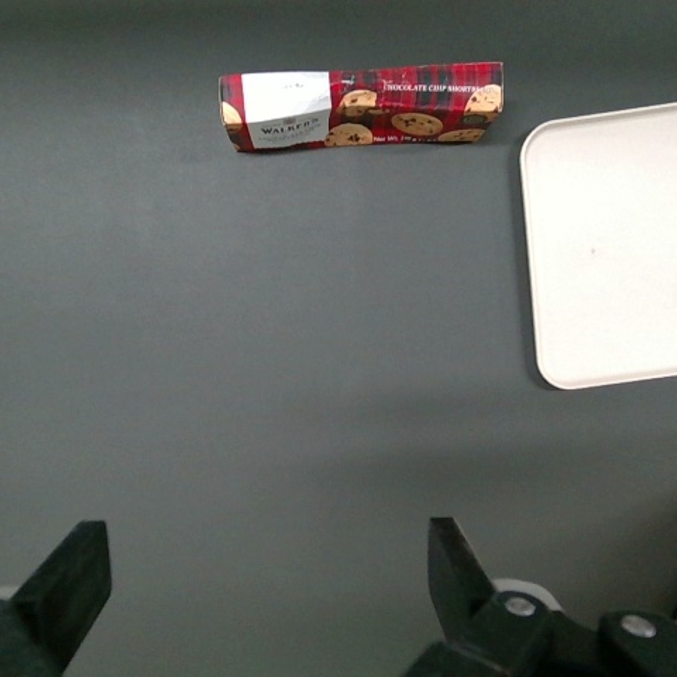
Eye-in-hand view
To be level with the box at (363, 109), the gripper must still advance 0.345 m.
Measured against the claw, the box at (363, 109) lies right.
According to the wrist camera, the box at (363, 109) sits relative to the claw's center line at 0.202 m up.
